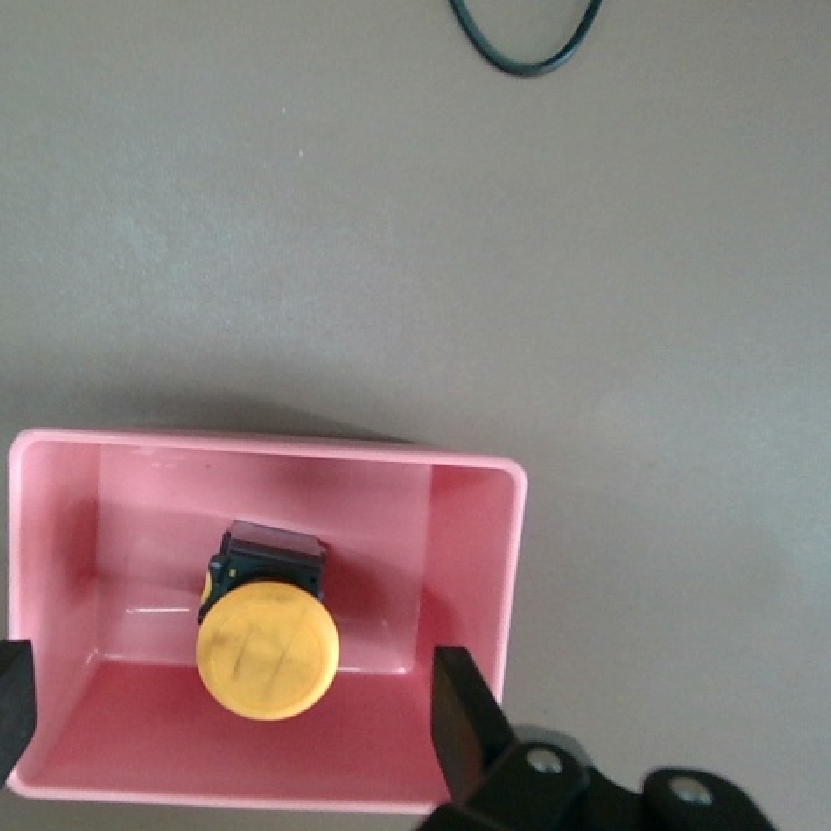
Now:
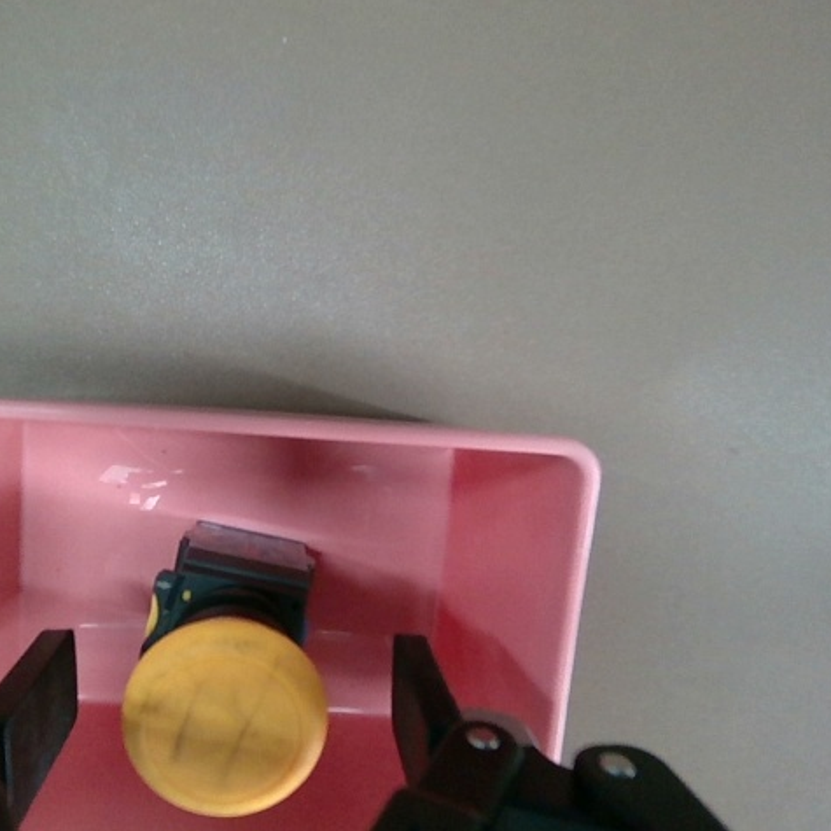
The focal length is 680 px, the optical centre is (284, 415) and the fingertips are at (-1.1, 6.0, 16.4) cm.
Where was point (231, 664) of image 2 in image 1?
[273, 611]
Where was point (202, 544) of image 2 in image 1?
[241, 537]
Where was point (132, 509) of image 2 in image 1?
[184, 511]
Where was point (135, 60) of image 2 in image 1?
[187, 168]
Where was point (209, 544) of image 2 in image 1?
[246, 537]
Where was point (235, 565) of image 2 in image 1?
[267, 552]
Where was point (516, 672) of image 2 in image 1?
[473, 633]
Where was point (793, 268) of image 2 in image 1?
[693, 324]
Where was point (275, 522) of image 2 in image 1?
[294, 520]
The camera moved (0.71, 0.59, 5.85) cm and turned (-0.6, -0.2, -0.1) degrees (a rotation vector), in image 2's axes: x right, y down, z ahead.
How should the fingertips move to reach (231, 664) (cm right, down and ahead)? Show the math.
In image 1: (273, 611)
Lens distortion: small
Corrected for the turn = (273, 611) rotated by (0.6, 0.2, 0.1) degrees = (275, 603)
Parallax in y = 603 - 664 = -61 px
Pixels from centre = 603 - 415 = 188 px
Depth = (focal length * move down - pixels from centre * move ahead) / parallax = (680 * 0.59 - 188 * 5.85) / (-61) = (401.2 - 1099.8) / (-61) = -698.6 / (-61) = 11.5 cm
Right of the camera = (x - centre x) * depth / focal length = (231 - 284) * 11.5 / 680 = -0.9 cm
Down from the camera = (y - centre y) * depth / focal length = (664 - 415) * 11.5 / 680 = 4.2 cm
Offset = (right, down, depth) - fingertips = (-0.9, 4.2, 11.5) - (-1.1, 6.0, 16.4) = (0.2, -1.8, -4.9) cm
Between the fingers? no
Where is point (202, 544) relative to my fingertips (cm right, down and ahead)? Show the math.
In image 1: (241, 537)
Lens distortion: small
Corrected for the turn = (241, 537) rotated by (0.6, 0.2, 0.1) degrees = (243, 530)
Parallax in x = 243 - 202 = 41 px
Pixels from centre = 243 - 284 = -41 px
Depth = (focal length * move right - pixels from centre * move ahead) / parallax = (680 * 0.71 - (-41) * 5.85) / 41 = (482.8 - (-239.85)) / 41 = 722.65 / 41 = 17.6 cm
Right of the camera = (x - centre x) * depth / focal length = (202 - 284) * 17.6 / 680 = -2.1 cm
Down from the camera = (y - centre y) * depth / focal length = (544 - 415) * 17.6 / 680 = 3.3 cm
Offset = (right, down, depth) - fingertips = (-2.1, 3.3, 17.6) - (-1.1, 6.0, 16.4) = (-1.0, -2.7, 1.2) cm
Between the fingers? no
